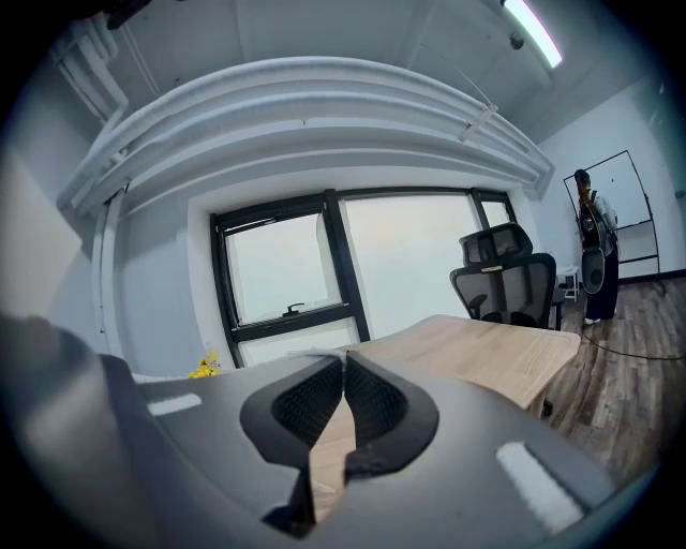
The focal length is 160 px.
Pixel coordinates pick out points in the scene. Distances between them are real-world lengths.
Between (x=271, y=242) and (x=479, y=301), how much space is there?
1343mm

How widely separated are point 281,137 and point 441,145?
1247 millimetres

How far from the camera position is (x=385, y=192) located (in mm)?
1242

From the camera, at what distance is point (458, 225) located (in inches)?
55.44

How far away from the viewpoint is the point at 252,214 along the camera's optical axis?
41.41 inches

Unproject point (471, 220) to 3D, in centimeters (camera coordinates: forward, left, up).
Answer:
(145.9, -137.6, 55.4)

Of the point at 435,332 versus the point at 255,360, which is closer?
the point at 435,332

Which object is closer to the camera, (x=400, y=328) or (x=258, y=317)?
(x=258, y=317)

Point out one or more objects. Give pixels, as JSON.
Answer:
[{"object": "black office chair", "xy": [505, 282]}]

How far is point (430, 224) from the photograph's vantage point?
4.397 ft

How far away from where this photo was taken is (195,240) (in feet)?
2.56

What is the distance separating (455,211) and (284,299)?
179.4cm

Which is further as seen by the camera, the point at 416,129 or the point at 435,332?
the point at 416,129

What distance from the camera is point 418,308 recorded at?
1.22 metres

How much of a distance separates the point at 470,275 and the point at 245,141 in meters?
1.44

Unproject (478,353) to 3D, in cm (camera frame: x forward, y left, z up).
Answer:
(41.3, -44.6, -27.5)

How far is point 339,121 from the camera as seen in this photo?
0.76 meters

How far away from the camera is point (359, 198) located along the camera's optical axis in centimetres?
123.8
